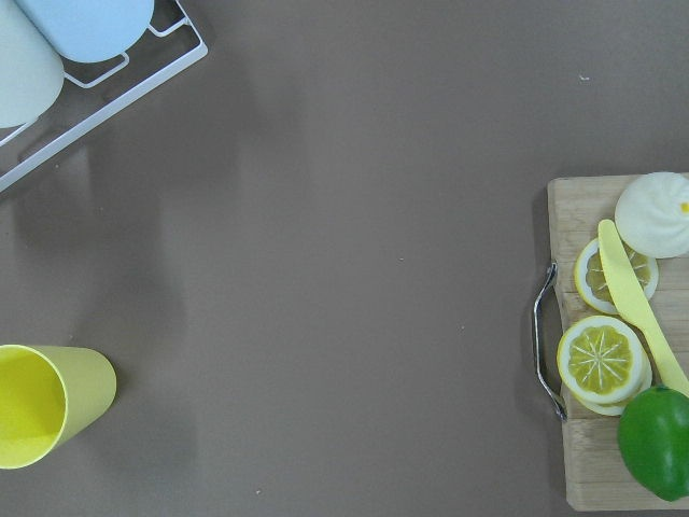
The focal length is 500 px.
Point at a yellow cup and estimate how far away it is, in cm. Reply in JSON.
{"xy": [37, 417], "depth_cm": 36.1}
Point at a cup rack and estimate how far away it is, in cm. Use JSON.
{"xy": [99, 91], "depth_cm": 40.6}
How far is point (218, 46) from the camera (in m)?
0.406
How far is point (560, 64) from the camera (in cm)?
39.1
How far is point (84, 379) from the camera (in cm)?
33.5
